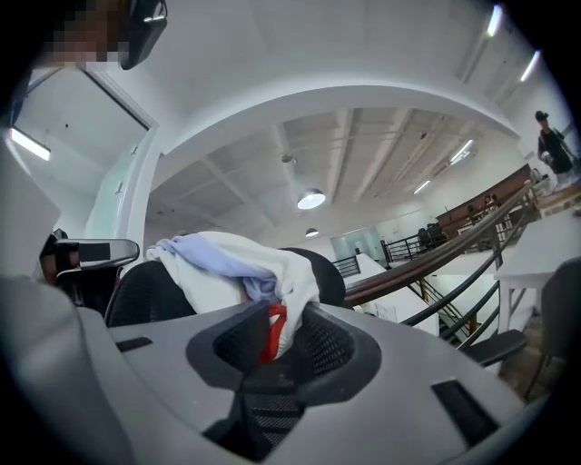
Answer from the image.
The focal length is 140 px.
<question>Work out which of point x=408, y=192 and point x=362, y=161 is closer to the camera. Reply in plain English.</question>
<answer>Point x=362, y=161 sits closer.</answer>
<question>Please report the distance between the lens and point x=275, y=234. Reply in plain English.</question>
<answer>Approximately 21 feet.</answer>
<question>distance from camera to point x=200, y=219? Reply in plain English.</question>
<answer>About 13 feet from the camera.</answer>
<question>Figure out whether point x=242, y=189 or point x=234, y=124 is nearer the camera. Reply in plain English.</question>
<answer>Point x=234, y=124, it seems.</answer>
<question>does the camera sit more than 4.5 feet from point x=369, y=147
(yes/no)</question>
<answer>Yes</answer>
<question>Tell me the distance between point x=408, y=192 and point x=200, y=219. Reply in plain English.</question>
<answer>Somewhere around 30 feet.</answer>
